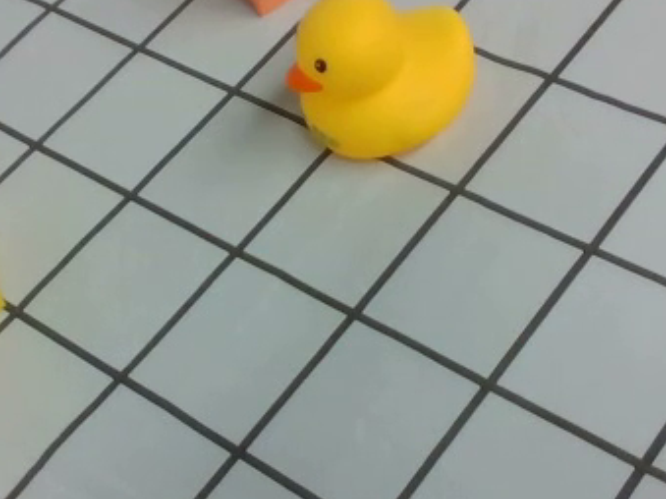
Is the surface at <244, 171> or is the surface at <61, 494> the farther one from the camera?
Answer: surface at <244, 171>
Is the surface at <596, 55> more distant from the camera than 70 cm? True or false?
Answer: false
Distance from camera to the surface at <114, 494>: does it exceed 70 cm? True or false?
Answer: false
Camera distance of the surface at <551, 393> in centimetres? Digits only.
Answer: 28.6
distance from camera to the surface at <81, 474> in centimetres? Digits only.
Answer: 28.7
